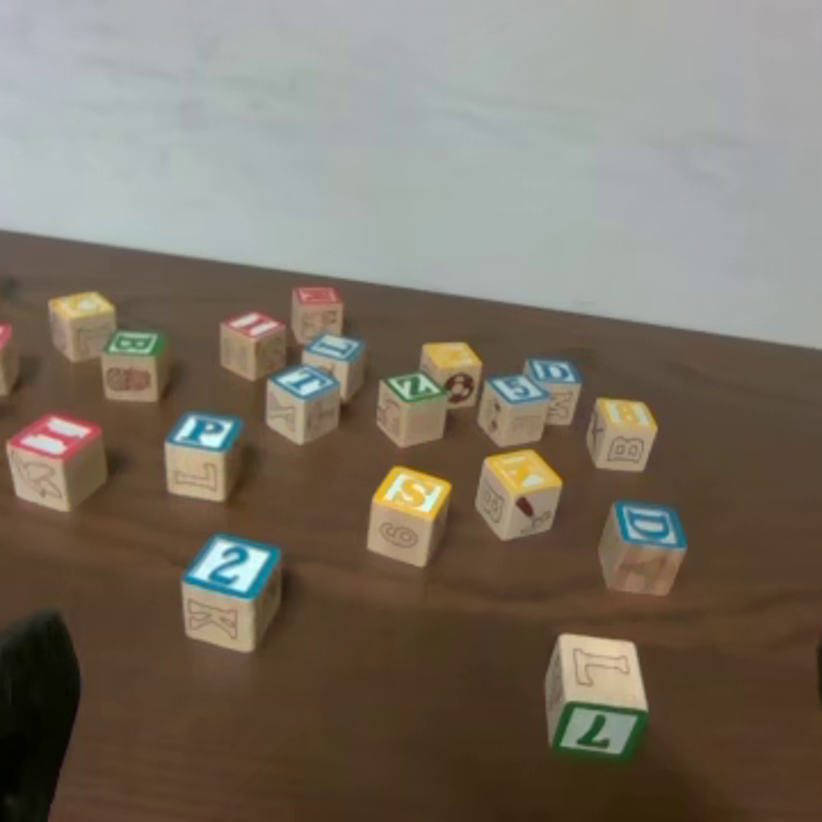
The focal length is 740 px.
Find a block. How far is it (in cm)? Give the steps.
Location: (234, 574)
Endpoints: (217, 643), (245, 539)
Size in pixels = √((245 - 217)² + (643 - 539)²) = 108 px
Real size ≈ 4.1 cm
Depth = focal length · real size / size in pixels = 740 · 4.1 / 108 = 28.1 cm
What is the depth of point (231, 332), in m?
0.451
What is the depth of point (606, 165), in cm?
56.0
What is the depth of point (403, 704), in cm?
28.1
